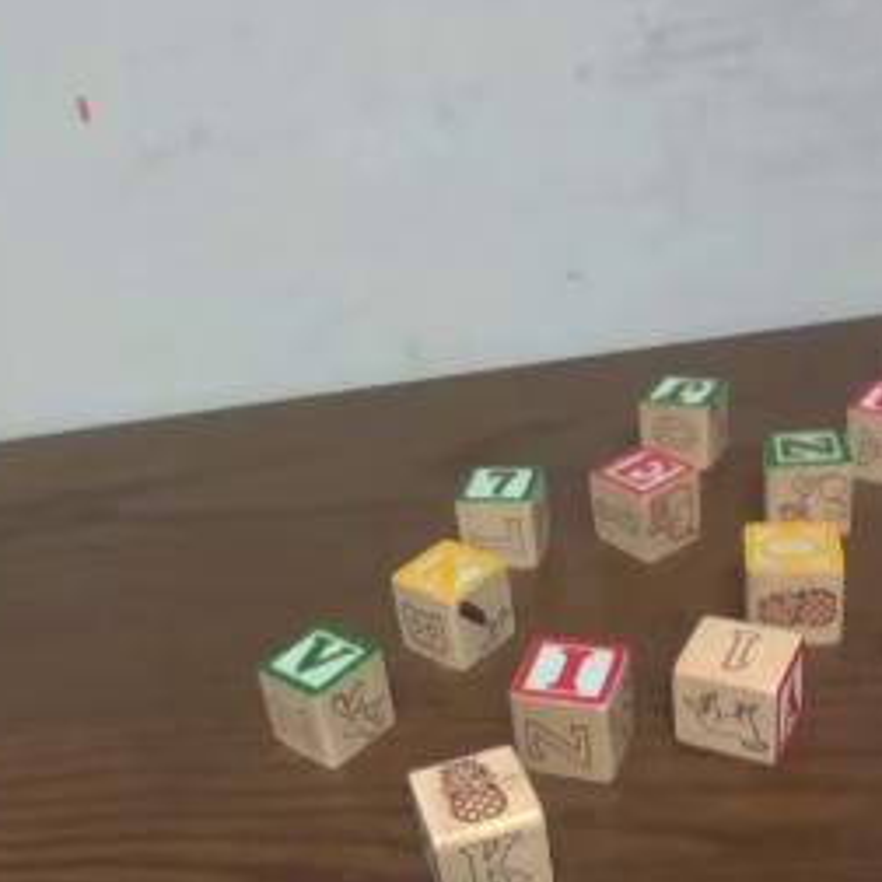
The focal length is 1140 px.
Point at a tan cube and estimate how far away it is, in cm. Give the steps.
Position in the image: (488, 845)
Edges: (426, 846), (541, 814)
Size in the image = sqrt((541 - 426)**2 + (846 - 814)**2) = 119 px
Real size ~ 3.1 cm
Distance = focal length * real size / size in the image = 1140 * 3.1 / 119 = 29.7 cm
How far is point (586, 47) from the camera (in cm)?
53.0
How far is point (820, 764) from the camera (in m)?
0.330
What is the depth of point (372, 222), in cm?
58.0
